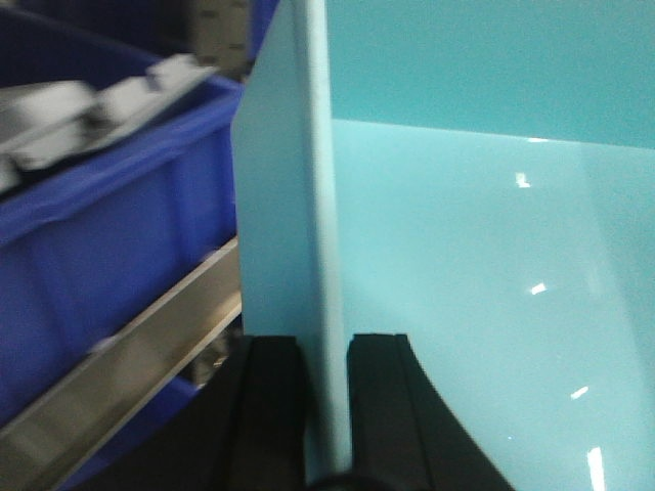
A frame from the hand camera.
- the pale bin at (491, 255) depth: 0.231 metres.
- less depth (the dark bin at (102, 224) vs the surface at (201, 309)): The dark bin at (102, 224).
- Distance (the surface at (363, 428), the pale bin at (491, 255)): 0.172 metres.
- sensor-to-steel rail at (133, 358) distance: 0.478 metres.
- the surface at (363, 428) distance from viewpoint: 0.076 metres.
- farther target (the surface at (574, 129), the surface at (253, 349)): The surface at (574, 129).
